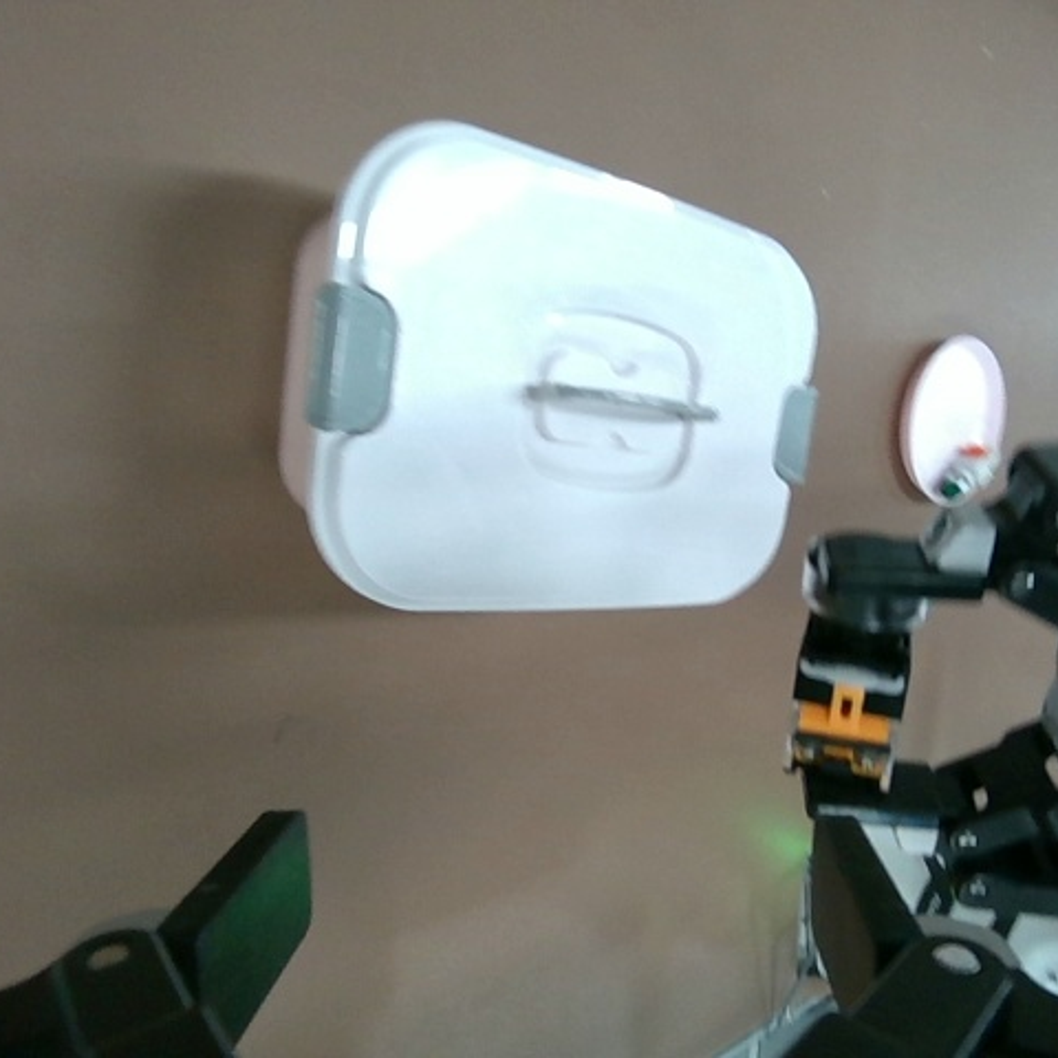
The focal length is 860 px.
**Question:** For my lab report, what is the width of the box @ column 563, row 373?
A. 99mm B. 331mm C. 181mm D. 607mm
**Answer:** B

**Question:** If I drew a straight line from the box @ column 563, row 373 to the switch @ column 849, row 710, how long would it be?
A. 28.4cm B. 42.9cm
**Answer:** A

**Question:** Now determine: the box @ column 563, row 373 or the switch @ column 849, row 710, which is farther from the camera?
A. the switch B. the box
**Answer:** B

